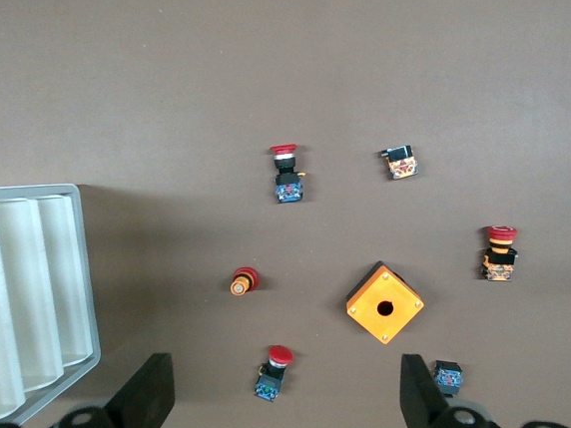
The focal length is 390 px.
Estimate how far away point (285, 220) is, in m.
0.561
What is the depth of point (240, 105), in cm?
53.5
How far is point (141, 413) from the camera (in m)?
0.123
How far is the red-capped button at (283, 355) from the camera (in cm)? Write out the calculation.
True size ≈ 3.7 cm
Opposite edges: (270, 349), (292, 360)
Size in the image = √((292 - 270)² + (360 - 349)²) = 25 px
Distance = focal length × true size / size in the image = 390 × 3.7 / 25 = 57.7 cm
